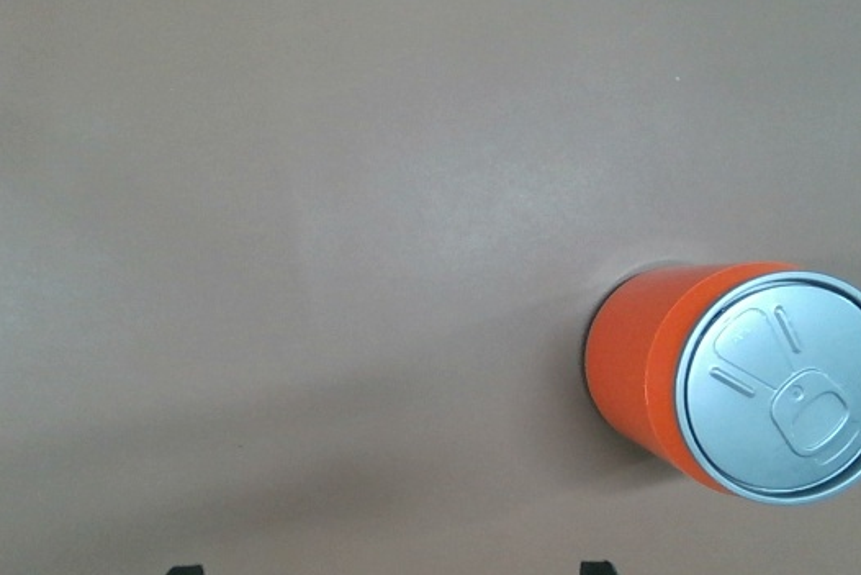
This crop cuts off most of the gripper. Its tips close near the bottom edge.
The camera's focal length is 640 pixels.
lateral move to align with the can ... 23.8 centimetres right
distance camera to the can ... 44.2 centimetres
